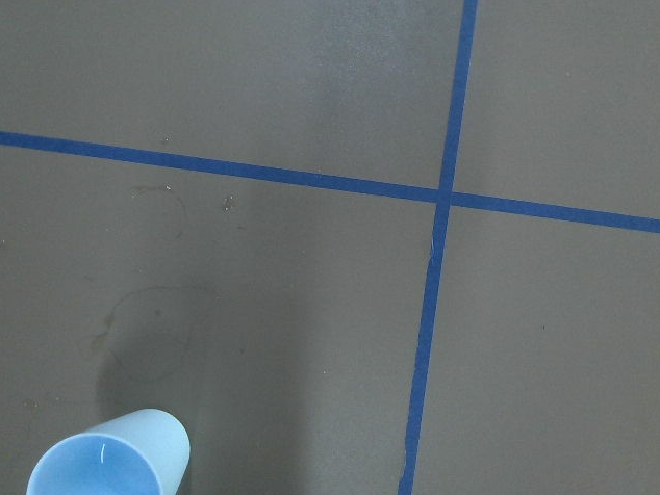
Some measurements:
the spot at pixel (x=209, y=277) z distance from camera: 0.347 m
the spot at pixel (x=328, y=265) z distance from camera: 0.345 m
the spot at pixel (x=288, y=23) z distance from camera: 0.351 m
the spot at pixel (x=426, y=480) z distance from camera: 0.341 m
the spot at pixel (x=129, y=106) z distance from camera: 0.351 m
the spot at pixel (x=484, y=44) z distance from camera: 0.348 m
